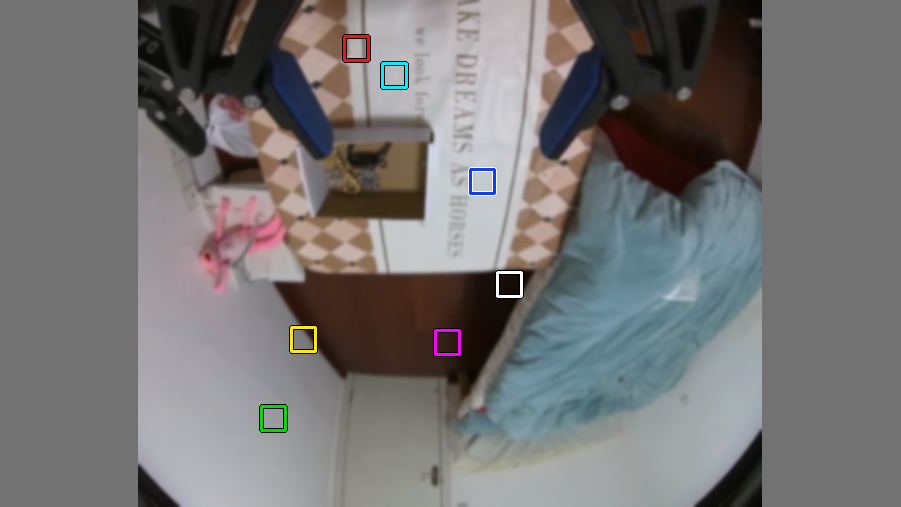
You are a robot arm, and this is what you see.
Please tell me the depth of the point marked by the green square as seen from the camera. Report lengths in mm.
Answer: 932 millimeters
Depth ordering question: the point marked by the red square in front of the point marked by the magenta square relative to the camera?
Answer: yep
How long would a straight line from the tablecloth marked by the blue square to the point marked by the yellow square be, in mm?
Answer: 1610 millimeters
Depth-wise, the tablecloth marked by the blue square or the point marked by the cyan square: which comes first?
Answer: the point marked by the cyan square
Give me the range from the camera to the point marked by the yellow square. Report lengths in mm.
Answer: 1466 millimeters
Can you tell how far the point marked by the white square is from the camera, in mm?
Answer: 1326 millimeters
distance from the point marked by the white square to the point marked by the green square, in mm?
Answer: 1458 millimeters
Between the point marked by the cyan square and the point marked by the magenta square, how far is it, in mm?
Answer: 1688 millimeters
